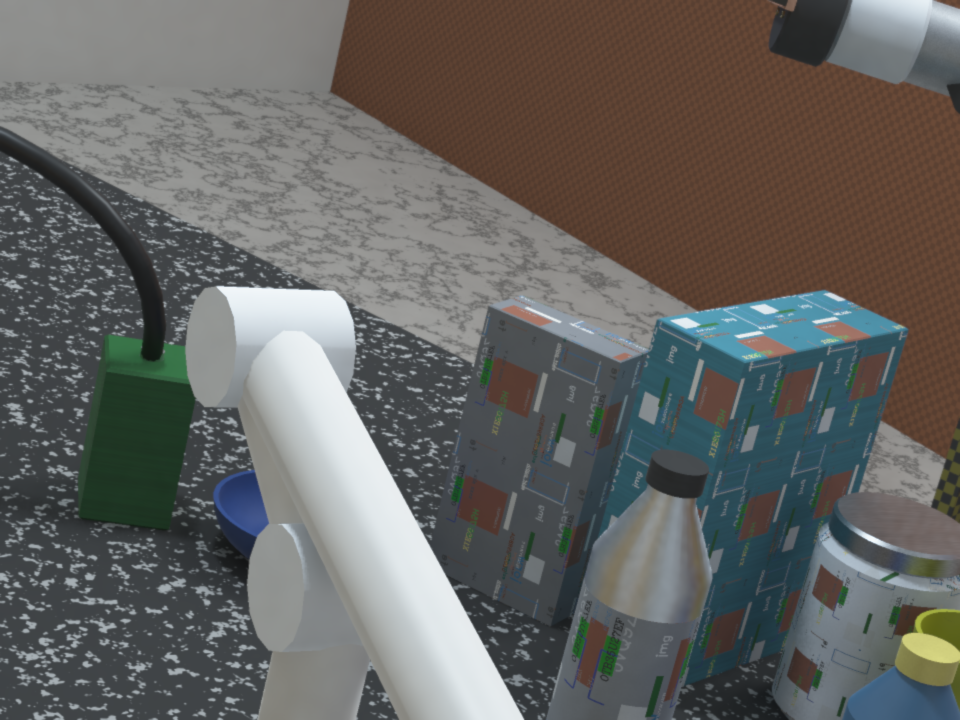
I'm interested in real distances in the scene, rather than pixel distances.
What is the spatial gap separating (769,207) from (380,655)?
3656 millimetres

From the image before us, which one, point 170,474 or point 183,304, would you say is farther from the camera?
point 183,304

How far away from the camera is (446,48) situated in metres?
5.268

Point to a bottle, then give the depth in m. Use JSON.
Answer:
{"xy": [639, 603], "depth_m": 1.238}

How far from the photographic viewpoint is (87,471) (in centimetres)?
144.4

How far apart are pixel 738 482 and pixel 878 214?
3029 millimetres

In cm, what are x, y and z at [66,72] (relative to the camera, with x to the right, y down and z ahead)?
(-86.7, -60.3, 516.5)

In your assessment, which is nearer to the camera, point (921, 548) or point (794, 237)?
point (921, 548)

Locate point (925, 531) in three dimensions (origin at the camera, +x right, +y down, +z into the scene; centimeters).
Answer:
(25.2, 9.7, 139.4)

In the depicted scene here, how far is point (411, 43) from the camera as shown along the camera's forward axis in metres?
5.362

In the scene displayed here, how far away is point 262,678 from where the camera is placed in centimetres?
132.7

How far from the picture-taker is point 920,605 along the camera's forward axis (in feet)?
4.492

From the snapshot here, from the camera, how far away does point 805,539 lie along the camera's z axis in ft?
4.827

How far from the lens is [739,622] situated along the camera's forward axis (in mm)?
1451

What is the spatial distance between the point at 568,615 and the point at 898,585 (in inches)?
8.51

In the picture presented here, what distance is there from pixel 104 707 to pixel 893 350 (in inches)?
20.22

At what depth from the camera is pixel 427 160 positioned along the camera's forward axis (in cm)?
525.7
